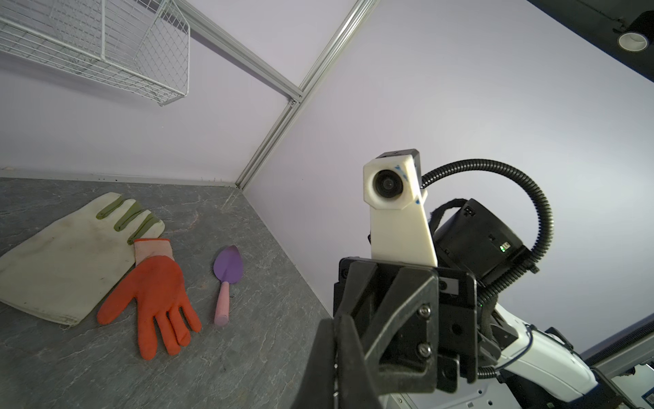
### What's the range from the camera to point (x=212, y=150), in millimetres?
718

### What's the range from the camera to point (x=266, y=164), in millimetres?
870

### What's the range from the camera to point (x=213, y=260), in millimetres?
564

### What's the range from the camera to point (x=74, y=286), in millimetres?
352

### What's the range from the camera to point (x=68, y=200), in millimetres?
435

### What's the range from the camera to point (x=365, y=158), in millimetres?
731

